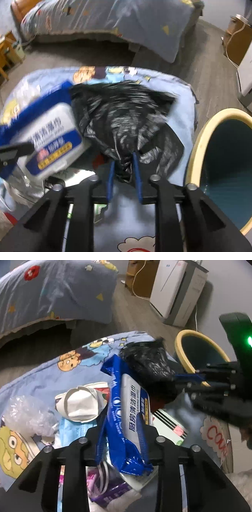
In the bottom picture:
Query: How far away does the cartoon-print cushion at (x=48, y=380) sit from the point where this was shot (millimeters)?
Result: 211
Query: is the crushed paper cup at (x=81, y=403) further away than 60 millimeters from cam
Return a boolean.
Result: True
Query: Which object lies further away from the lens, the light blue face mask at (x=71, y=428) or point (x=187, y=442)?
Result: point (x=187, y=442)
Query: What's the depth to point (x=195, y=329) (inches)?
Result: 31.1
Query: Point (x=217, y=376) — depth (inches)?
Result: 5.5
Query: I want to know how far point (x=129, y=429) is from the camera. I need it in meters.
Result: 0.110
